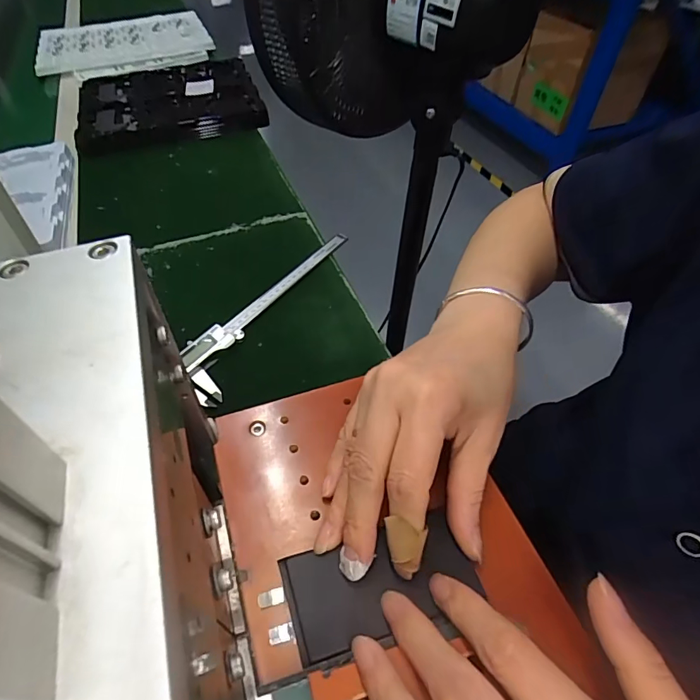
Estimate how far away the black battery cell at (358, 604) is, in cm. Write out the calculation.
Edge pixels: (291, 622), (473, 563)
Real size ≈ 8.8 cm
Size in pixels = √((473 - 291)² + (622 - 563)²) = 191 px
Focal length ≈ 450 px
Depth = focal length × real size / size in pixels = 450 × 8.8 / 191 = 20.7 cm
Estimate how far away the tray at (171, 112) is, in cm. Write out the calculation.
Edge pixels: (74, 134), (265, 104)
Real size ≈ 36.1 cm
Size in pixels = √((265 - 74)² + (134 - 104)²) = 193 px
Depth = focal length × real size / size in pixels = 450 × 36.1 / 193 = 84.2 cm
